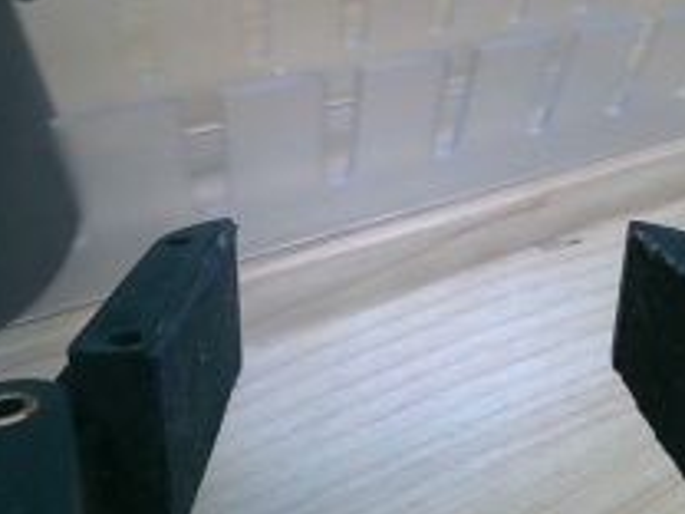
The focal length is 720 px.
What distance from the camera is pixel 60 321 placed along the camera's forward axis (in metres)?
0.239

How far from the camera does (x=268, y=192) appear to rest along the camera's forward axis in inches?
10.29

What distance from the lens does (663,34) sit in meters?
0.294

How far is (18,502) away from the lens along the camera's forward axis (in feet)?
0.194

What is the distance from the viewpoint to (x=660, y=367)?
99 millimetres

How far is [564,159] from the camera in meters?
0.334

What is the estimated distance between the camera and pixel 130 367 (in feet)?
0.244

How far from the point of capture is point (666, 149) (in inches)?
14.32
